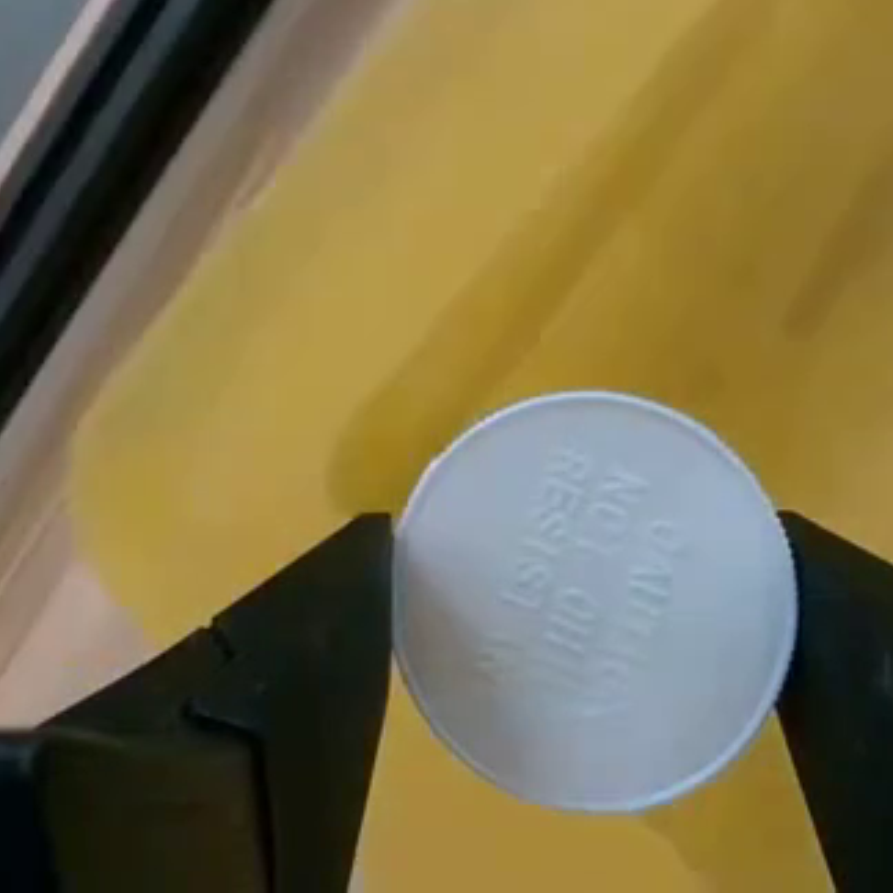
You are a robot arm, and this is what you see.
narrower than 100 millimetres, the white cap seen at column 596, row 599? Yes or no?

yes

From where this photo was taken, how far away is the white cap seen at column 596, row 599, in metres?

0.093 metres, roughly.

